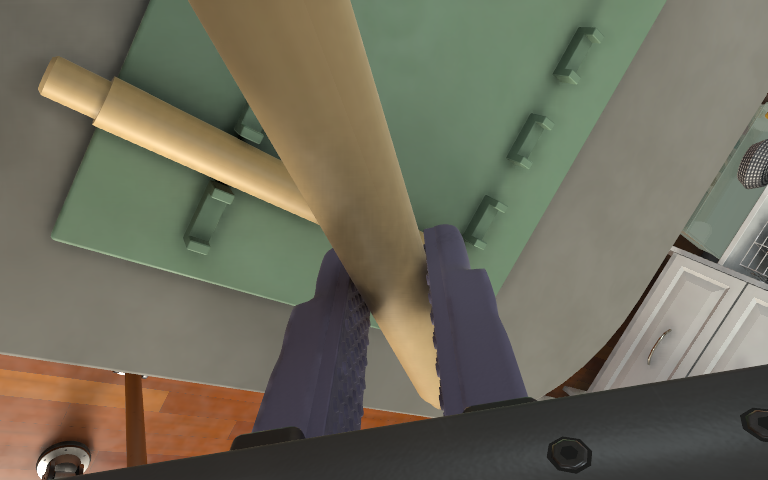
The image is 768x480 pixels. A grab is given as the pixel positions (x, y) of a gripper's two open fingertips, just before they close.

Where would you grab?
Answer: [[557, 41], [586, 69]]

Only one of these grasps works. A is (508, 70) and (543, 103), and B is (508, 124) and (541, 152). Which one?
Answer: B

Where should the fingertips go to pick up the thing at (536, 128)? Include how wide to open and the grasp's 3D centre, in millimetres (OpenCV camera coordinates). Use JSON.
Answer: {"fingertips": [[509, 128], [540, 150]], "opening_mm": 33, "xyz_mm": [90, -63, 311]}

